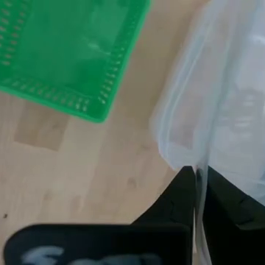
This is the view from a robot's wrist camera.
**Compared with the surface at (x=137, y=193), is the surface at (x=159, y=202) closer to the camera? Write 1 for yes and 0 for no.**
1

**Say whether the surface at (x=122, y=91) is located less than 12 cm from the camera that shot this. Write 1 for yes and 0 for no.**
0

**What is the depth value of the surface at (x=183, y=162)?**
Approx. 31.7 cm.

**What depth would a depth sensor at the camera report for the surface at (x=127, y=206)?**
Approx. 32.1 cm.

